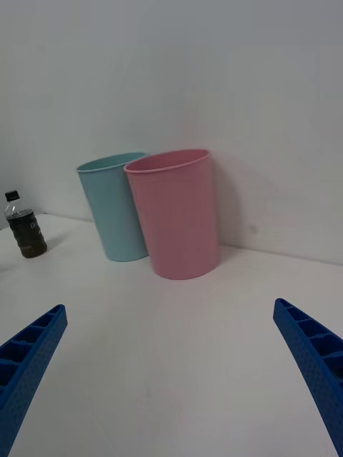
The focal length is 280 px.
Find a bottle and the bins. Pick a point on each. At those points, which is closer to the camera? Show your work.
Bottle: at (21, 223), depth ≈ 74.0 cm
Bins: at (110, 208), depth ≈ 58.8 cm
Depths: 58.8 < 74.0
Answer: bins
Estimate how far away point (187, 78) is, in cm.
52.1
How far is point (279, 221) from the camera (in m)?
0.54
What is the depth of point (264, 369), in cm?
33.9
